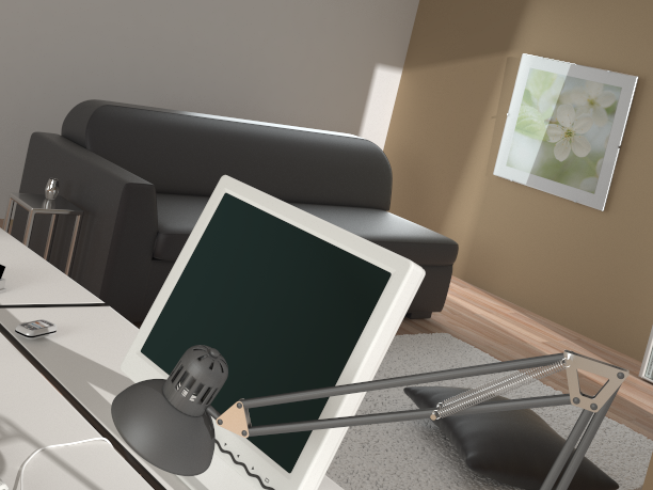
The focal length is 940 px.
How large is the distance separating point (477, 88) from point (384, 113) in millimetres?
787

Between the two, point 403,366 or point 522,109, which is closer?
point 403,366

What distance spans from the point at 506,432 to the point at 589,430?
249 cm

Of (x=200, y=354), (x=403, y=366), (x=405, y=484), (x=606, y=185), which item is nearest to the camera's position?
(x=200, y=354)

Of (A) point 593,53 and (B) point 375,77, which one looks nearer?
(A) point 593,53

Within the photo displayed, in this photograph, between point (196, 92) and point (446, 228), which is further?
point (446, 228)

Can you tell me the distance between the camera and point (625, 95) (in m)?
5.63

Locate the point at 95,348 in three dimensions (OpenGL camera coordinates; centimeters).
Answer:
(-46, -21, -190)

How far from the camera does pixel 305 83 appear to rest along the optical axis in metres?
6.33

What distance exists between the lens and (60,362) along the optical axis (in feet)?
5.87

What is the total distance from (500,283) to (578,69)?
145 centimetres

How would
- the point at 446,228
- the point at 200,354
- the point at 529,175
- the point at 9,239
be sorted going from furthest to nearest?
the point at 446,228 → the point at 529,175 → the point at 9,239 → the point at 200,354

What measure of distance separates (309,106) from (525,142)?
1440mm

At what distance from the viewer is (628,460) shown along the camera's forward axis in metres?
3.99

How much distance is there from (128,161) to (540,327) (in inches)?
109

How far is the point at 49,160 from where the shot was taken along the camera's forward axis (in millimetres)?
4185

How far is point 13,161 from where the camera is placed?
5.09 metres

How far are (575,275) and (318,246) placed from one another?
4698mm

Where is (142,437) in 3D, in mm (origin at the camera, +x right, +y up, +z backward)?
(-211, -218, -1098)

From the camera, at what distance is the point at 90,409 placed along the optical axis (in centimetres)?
164

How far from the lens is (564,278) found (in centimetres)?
597

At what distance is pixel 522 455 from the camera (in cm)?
338

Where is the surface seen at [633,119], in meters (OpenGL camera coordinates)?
(1.79, 0.74, -5.63)
